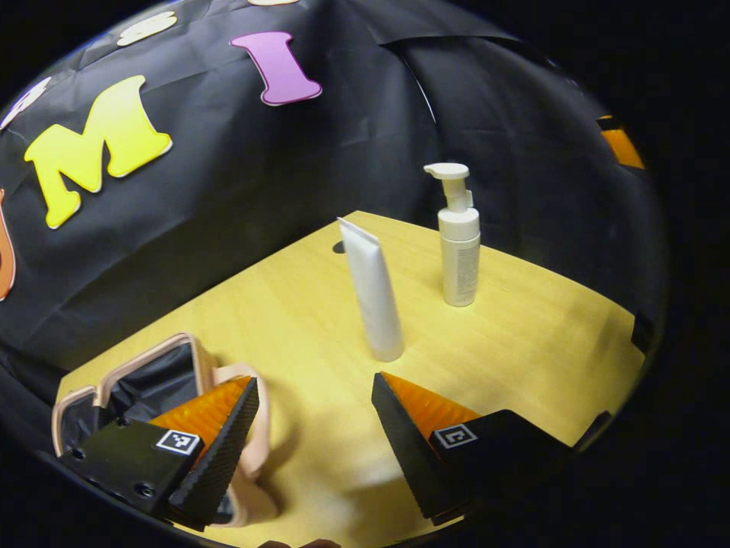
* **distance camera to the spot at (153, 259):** 0.34 meters
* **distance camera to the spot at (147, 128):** 0.23 meters
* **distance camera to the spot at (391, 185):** 0.62 meters
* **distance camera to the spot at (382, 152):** 0.56 meters
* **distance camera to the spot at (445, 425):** 0.08 meters
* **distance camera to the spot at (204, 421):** 0.07 meters
